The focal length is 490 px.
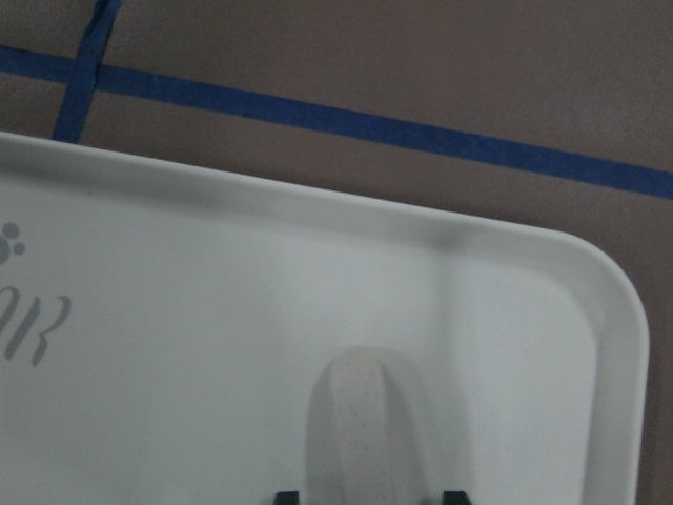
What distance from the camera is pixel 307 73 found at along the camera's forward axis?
17.9cm

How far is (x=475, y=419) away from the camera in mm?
158

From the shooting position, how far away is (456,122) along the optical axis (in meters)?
0.176

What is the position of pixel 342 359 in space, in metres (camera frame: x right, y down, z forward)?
(0.002, 0.034, 0.159)

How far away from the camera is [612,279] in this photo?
155 mm

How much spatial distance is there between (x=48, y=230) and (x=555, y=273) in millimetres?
171

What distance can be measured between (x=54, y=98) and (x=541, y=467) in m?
0.210

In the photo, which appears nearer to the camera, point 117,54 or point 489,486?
point 489,486

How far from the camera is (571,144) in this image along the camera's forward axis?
0.574 feet

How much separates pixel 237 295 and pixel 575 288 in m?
0.113

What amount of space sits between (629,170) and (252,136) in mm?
135

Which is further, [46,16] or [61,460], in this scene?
[46,16]

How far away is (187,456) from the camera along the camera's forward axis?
0.155m

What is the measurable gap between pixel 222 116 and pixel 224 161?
0.017 m

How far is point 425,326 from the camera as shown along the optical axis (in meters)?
0.162

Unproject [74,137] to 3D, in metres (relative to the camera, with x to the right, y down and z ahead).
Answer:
(-0.094, -0.042, 0.174)

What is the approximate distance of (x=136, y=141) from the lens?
0.174 m

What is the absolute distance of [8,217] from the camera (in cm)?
16.7

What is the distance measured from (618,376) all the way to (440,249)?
69 mm

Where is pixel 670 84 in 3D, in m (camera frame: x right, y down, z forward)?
(0.123, -0.063, 0.179)

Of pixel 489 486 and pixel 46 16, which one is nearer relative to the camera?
pixel 489 486
